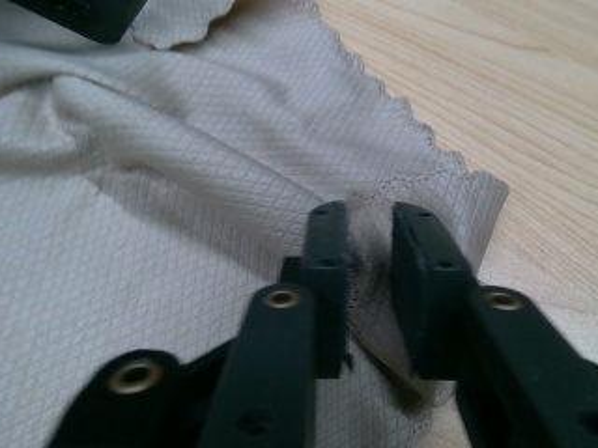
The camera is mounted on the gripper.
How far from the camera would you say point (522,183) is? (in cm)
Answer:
About 13.4 cm
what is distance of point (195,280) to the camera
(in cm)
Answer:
About 10.8 cm
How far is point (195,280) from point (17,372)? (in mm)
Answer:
About 53 mm
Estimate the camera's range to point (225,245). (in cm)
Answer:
About 11.0 cm
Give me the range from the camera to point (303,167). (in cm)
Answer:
About 12.4 cm
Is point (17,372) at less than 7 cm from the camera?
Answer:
No
